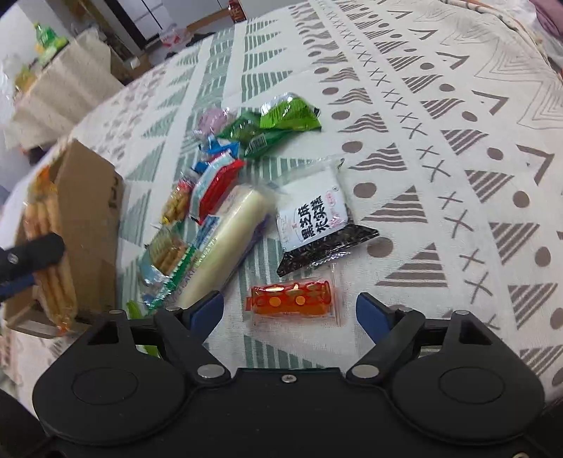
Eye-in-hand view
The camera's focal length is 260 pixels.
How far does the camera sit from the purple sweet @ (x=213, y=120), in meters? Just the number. 0.247
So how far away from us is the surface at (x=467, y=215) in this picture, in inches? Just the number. 5.8
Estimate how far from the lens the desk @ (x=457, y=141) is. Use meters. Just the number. 0.171
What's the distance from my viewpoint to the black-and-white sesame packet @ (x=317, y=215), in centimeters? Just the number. 15.5
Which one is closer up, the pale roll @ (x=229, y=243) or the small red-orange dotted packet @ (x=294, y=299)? small red-orange dotted packet
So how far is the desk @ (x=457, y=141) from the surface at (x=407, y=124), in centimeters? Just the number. 4.6
